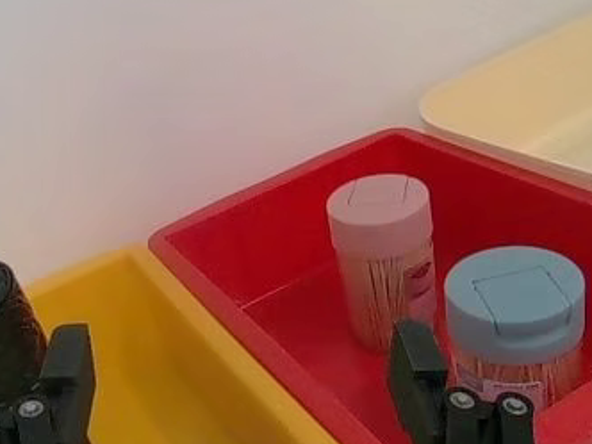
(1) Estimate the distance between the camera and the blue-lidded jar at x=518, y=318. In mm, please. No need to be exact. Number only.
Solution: 263
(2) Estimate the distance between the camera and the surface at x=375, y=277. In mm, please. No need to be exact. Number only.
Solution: 372
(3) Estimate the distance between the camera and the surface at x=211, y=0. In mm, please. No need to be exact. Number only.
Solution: 442
